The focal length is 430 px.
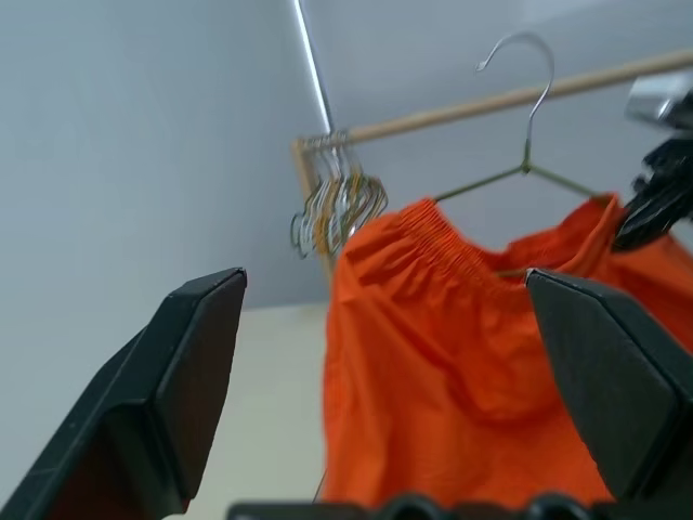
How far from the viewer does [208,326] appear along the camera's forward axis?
0.252ft

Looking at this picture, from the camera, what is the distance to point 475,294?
0.268m

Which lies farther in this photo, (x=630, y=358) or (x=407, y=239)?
(x=407, y=239)

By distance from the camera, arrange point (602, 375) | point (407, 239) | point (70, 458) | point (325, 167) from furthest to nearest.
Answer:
point (325, 167) → point (407, 239) → point (602, 375) → point (70, 458)

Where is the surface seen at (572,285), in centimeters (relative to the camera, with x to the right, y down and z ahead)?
(4.7, 0.6, 8.9)

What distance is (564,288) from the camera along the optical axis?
0.300 ft

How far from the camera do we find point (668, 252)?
306 mm

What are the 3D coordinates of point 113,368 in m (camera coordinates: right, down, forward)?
(-0.036, 0.017, 0.066)

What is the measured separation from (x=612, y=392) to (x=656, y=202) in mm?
280

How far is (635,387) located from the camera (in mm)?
69

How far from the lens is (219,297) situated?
0.275 ft

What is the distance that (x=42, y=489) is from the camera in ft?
0.175

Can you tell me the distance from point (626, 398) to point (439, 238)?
0.198 meters

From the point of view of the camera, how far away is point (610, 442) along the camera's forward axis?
0.076 m

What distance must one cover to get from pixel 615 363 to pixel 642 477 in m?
0.018

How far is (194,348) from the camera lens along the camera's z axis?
71mm

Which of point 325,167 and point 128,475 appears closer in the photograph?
point 128,475

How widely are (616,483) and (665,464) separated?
1.2 cm

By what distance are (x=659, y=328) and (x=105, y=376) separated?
90 mm

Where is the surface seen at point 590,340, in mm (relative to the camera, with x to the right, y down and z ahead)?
(46, 16, 81)

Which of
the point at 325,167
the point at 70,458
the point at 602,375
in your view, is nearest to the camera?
the point at 70,458

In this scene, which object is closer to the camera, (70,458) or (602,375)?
(70,458)
